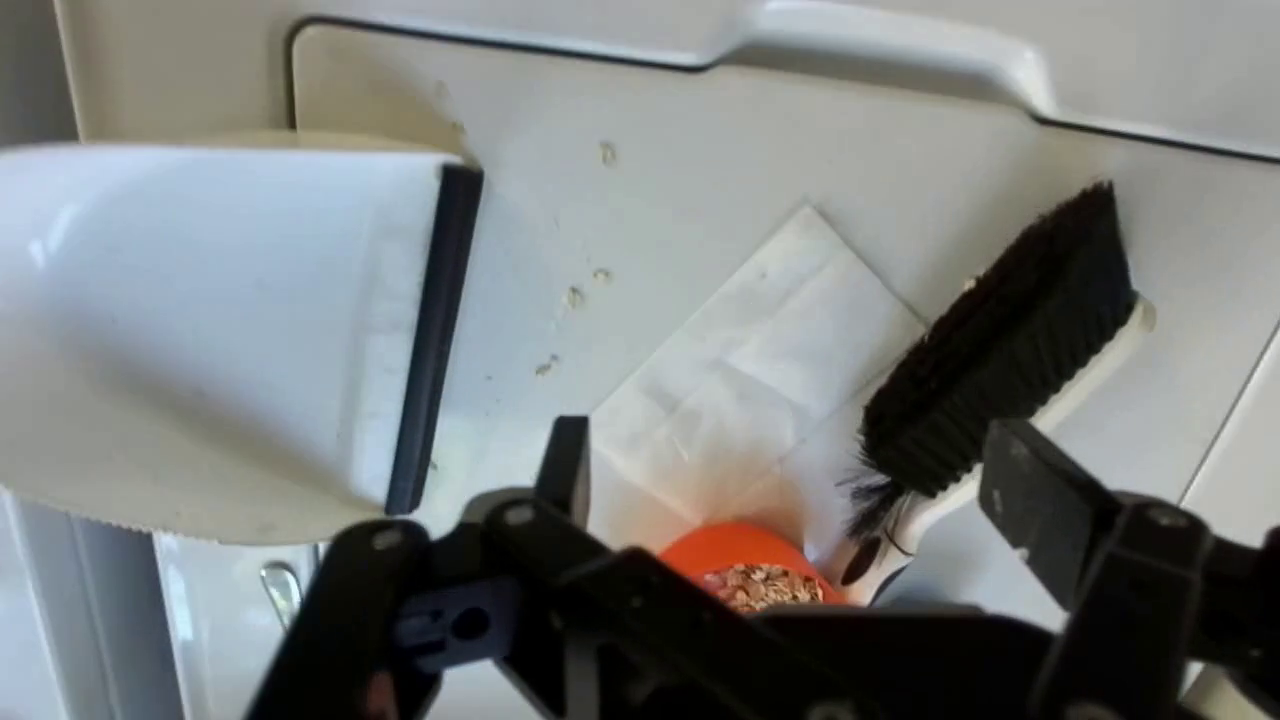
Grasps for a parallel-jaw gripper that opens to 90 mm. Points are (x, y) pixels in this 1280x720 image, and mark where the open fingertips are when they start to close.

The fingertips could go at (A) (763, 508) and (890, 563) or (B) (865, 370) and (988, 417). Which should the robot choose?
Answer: B

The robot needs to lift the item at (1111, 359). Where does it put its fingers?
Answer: [[912, 341], [1035, 418]]

